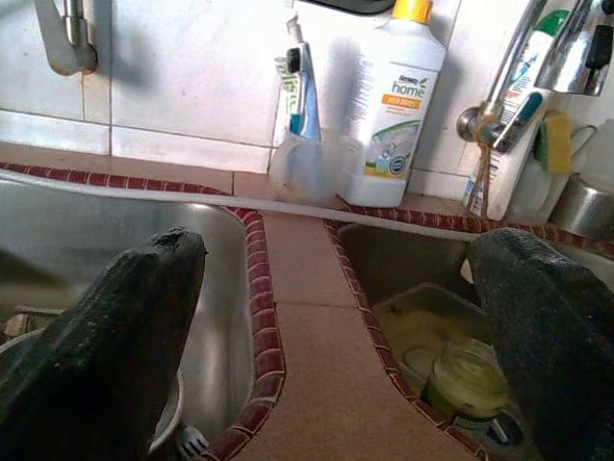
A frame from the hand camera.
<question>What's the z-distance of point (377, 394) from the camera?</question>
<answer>about 24.4 cm</answer>
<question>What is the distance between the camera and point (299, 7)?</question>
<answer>about 46.3 cm</answer>
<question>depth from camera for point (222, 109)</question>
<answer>about 49.9 cm</answer>
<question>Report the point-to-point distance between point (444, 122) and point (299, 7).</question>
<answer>about 23.5 cm</answer>
